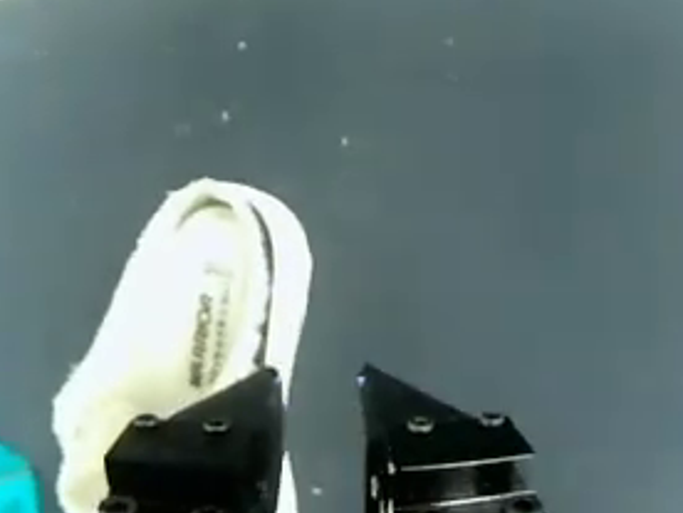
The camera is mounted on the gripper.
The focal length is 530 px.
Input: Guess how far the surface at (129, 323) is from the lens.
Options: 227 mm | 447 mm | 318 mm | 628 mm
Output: 227 mm
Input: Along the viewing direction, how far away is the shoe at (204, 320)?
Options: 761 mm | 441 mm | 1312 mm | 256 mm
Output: 256 mm
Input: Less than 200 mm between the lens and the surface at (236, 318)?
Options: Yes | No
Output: No
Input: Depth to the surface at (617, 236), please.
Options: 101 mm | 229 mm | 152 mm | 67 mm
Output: 229 mm
